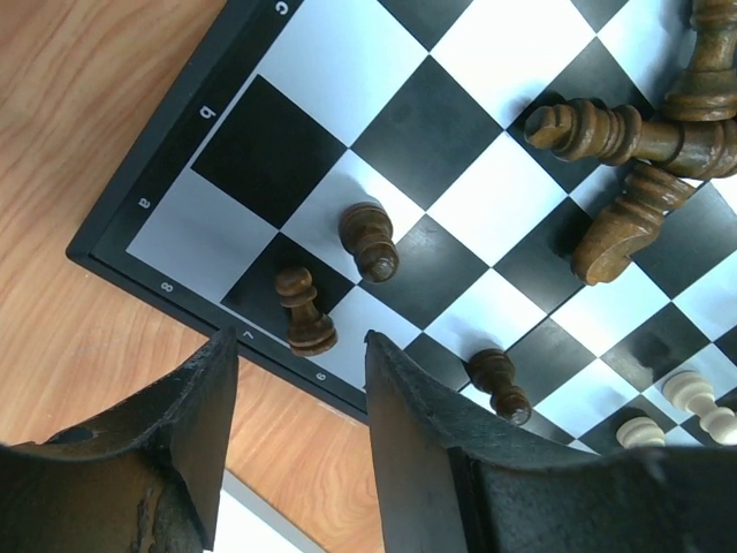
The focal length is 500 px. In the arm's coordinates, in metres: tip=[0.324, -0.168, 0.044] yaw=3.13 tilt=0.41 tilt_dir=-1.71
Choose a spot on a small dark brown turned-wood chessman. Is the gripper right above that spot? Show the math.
Small dark brown turned-wood chessman: pixel (708, 143)
Going straight down, the gripper lands at: (300, 330)
Gap right in the picture ≈ 0.107 m
Gap up in the picture ≈ 0.058 m
Picture right, in the arm's axes = (cos(yaw), sin(yaw)) = (cos(3.13), sin(3.13)) = (-1.000, 0.012)
Picture up, in the arm's axes = (-sin(yaw), cos(yaw)) = (-0.012, -1.000)
Move = gap right · picture right + gap up · picture up = 0.107 · (-1.000, 0.012) + 0.058 · (-0.012, -1.000) = (-0.108, -0.057) m
Goal = tip + move = (0.324, -0.168) + (-0.108, -0.057) = (0.216, -0.225) m
Length of the move = √((-0.108)² + (-0.057)²) = 0.122 m
Lined up (within 0.02 m)? 0.122 ≥ 0.02, so no
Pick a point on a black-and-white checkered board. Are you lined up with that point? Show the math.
Black-and-white checkered board: pixel (387, 98)
Going straight down, the gripper lands at: (300, 330)
Gap right in the picture ≈ 0.022 m
Gap up in the picture ≈ 0.066 m
Picture right, in the arm's axes = (cos(yaw), sin(yaw)) = (cos(3.13), sin(3.13)) = (-1.000, 0.012)
Picture up, in the arm's axes = (-sin(yaw), cos(yaw)) = (-0.012, -1.000)
Move = gap right · picture right + gap up · picture up = 0.022 · (-1.000, 0.012) + 0.066 · (-0.012, -1.000) = (-0.023, -0.066) m
Goal = tip + move = (0.324, -0.168) + (-0.023, -0.066) = (0.301, -0.234) m
Length of the move = √((-0.023)² + (-0.066)²) = 0.070 m
Lined up (within 0.02 m)? 0.070 ≥ 0.02, so no
